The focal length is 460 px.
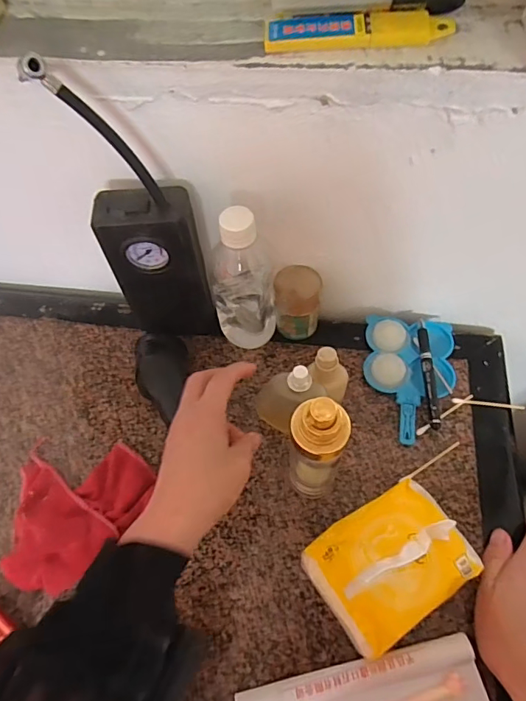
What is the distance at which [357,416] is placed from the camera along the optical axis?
18.85 inches

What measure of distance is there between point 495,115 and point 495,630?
38.5cm

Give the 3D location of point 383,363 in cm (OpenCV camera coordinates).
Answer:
(12.9, 1.4, 49.7)

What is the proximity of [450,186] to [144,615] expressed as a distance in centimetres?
39.6

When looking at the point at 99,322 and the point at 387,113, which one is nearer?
the point at 387,113

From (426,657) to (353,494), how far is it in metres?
0.136

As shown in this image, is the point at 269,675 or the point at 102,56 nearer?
the point at 102,56

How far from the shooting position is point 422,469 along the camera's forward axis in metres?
0.447

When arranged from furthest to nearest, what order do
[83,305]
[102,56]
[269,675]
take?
[83,305], [269,675], [102,56]

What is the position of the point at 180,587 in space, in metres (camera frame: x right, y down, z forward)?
(-0.072, 0.209, 0.409)

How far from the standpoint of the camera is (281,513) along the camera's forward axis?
0.436m

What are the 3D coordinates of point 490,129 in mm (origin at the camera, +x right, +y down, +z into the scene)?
(167, -162, 341)

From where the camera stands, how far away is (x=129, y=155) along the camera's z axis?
0.363 m

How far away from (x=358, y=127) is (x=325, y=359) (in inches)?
7.30

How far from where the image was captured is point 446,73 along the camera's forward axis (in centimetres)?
30.9

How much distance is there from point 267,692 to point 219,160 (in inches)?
17.04

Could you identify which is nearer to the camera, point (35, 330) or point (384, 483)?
point (384, 483)

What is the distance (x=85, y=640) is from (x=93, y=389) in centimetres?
30.1

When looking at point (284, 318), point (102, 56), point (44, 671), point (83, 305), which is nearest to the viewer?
point (44, 671)

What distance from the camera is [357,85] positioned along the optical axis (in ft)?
1.068

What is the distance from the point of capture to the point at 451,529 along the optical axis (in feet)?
1.205

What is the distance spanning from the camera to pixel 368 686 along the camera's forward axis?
35.5 cm

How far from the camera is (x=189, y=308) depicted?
19.83 inches
